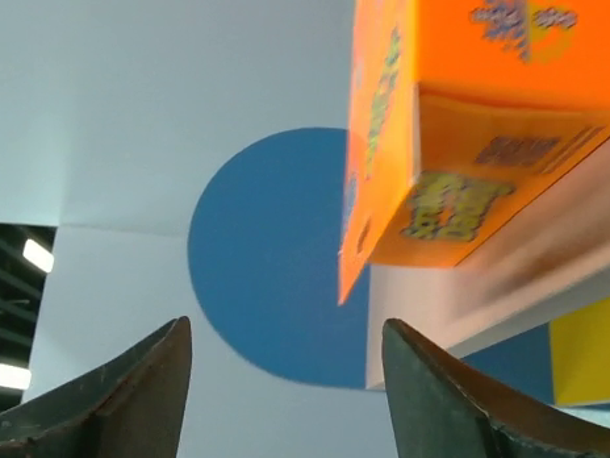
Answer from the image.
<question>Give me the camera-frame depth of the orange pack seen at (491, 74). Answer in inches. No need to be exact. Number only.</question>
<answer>4</answer>
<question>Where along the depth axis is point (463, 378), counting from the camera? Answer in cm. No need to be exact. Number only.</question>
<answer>10</answer>
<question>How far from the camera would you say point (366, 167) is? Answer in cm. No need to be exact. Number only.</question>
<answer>15</answer>
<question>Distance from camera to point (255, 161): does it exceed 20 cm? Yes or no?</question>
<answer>yes</answer>
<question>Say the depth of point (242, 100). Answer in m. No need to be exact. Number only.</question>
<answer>0.59</answer>
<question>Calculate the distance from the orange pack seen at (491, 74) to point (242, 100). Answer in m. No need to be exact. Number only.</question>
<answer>0.51</answer>
